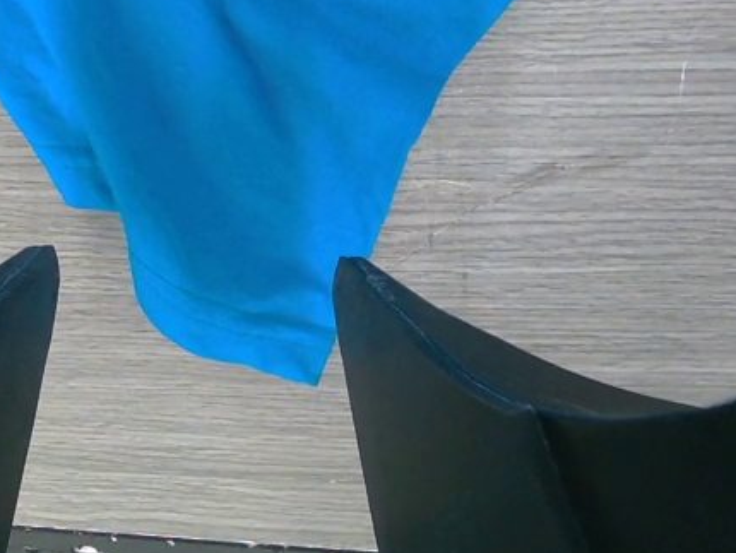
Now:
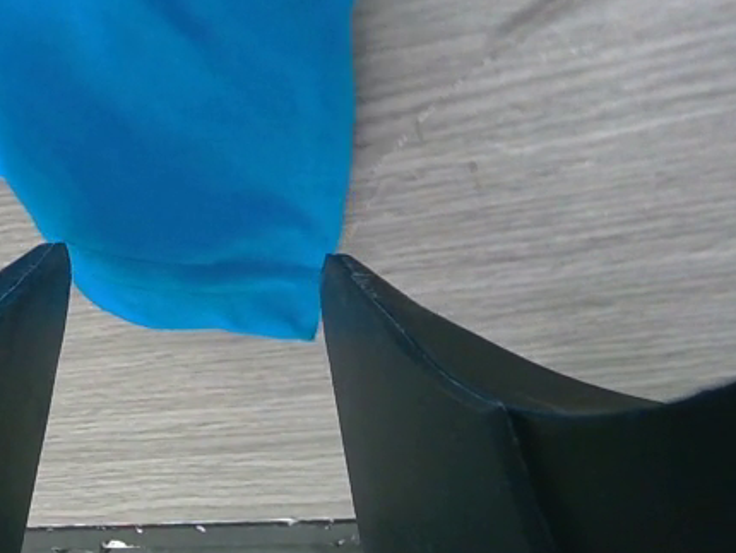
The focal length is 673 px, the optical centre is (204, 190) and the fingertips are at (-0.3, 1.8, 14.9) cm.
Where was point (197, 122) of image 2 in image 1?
[267, 200]
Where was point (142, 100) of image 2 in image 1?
[231, 175]
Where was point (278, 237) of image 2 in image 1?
[307, 298]
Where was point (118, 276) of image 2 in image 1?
[188, 309]
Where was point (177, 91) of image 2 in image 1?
[257, 173]
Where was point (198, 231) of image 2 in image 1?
[251, 286]
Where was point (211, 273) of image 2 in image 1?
[255, 319]
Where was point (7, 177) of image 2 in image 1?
[112, 213]
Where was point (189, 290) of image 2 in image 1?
[237, 330]
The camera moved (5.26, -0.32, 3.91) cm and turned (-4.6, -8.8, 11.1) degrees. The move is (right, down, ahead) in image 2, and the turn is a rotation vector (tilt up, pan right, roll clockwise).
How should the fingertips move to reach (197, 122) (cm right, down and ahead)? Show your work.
In image 1: (267, 200)
Lens distortion: small
Without the rotation = (267, 200) rotated by (4.6, 8.8, -11.1) degrees = (369, 123)
Disparity in x = 369 - 197 = 172 px
Pixels from centre = 369 - 204 = 165 px
Depth = (focal length * move right - pixels from centre * move ahead) / disparity = (673 * 5.26 - 165 * 3.91) / 172 = (3539.98 - 645.15) / 172 = 2894.83 / 172 = 16.8 cm
Right of the camera = (x - centre x) * depth / focal length = (197 - 204) * 16.8 / 673 = -0.2 cm
Down from the camera = (y - centre y) * depth / focal length = (122 - 190) * 16.8 / 673 = -1.7 cm
Offset = (right, down, depth) - fingertips = (-0.2, -1.7, 16.8) - (-0.3, 1.8, 14.9) = (0.1, -3.5, 1.9) cm
Is that point where the fingertips would close? no
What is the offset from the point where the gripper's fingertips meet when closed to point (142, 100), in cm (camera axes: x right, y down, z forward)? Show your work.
In image 1: (231, 175)
Lens distortion: small
Without the rotation = (231, 175) rotated by (4.6, 8.8, -11.1) degrees = (327, 105)
Disparity in x = 327 - 142 = 185 px
Pixels from centre = 327 - 204 = 123 px
Depth = (focal length * move right - pixels from centre * move ahead) / disparity = (673 * 5.26 - 123 * 3.91) / 185 = (3539.98 - 480.93) / 185 = 3059.05 / 185 = 16.5 cm
Right of the camera = (x - centre x) * depth / focal length = (142 - 204) * 16.5 / 673 = -1.5 cm
Down from the camera = (y - centre y) * depth / focal length = (100 - 190) * 16.5 / 673 = -2.2 cm
Offset = (right, down, depth) - fingertips = (-1.5, -2.2, 16.5) - (-0.3, 1.8, 14.9) = (-1.2, -4.0, 1.6) cm
Is that point where the fingertips would close? no
